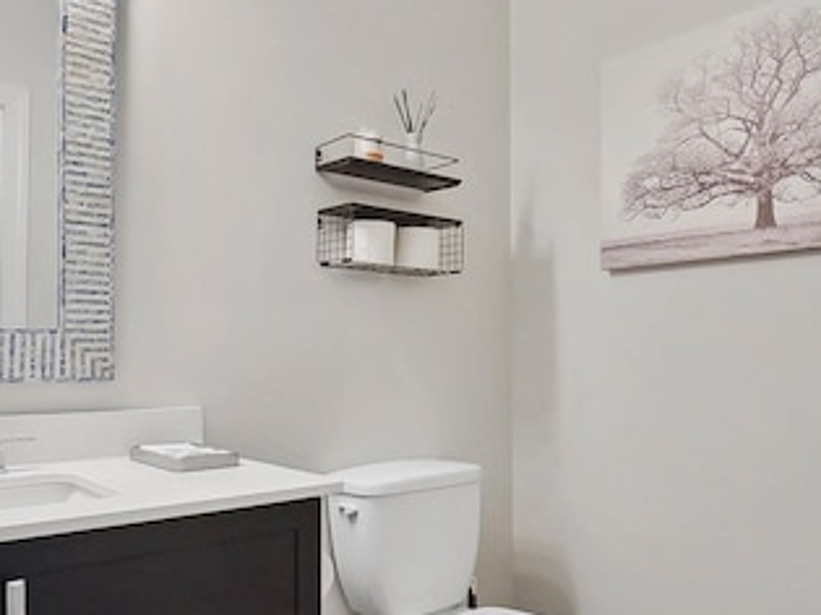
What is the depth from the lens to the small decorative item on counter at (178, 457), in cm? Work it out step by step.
Opposite edges: (131, 457), (240, 457)
Physical size across the view ≈ 21.5 cm
Apparent size = 240 − 131 = 109 px
Focal length ≈ 800 px
Depth = focal length × physical size ÷ apparent size = 800 × 21.5 ÷ 109 = 157.8 cm
